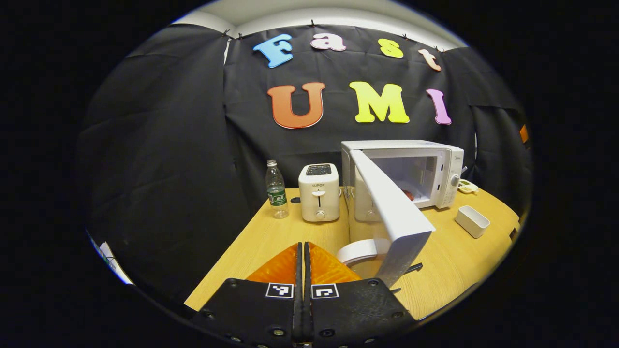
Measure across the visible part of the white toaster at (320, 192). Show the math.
Real span ~ 12.4 cm
Endpoints: (299, 194), (339, 191)
Span in the image = sqrt((339 - 299)**2 + (194 - 191)**2) = 40 px
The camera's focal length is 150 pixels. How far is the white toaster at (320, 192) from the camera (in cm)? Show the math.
Depth = focal length * real span / span in the image = 150 * 12.4 / 40 = 46.5 cm
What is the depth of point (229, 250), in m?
0.36
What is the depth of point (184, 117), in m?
0.52
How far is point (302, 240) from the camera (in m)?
0.41
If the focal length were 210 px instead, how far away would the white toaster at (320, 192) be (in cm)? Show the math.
Depth = focal length * real span / span in the image = 210 * 12.4 / 40 = 65.1 cm
